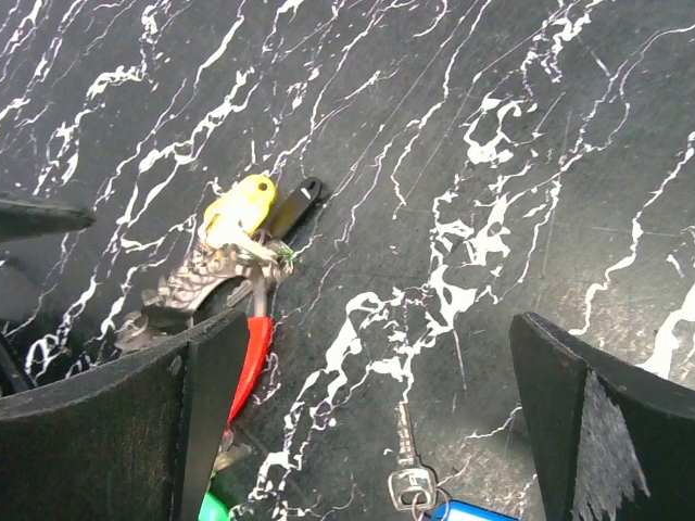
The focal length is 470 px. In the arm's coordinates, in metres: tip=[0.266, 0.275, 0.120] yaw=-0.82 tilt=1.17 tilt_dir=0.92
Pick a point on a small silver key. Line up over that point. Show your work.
Small silver key: pixel (412, 480)
Spot straight below the gripper: (460, 348)
Gap right in the image: about -0.028 m
Gap up in the image: about -0.064 m
Image right, in the arm's axes = (cos(yaw), sin(yaw)) = (cos(-0.82), sin(-0.82)) = (0.682, -0.731)
Image up, in the arm's axes = (-sin(yaw), cos(yaw)) = (0.731, 0.682)
Move = gap right * image right + gap up * image up = -0.028 * (0.682, -0.731) + (-0.064) * (0.731, 0.682) = (-0.066, -0.023) m
Goal = tip + move = (0.266, 0.275) + (-0.066, -0.023) = (0.200, 0.252) m
Distance to move = sqrt((-0.066)^2 + (-0.023)^2) = 0.070 m
Lined up before the move (within 0.02 m)? 0.070 >= 0.02, so no
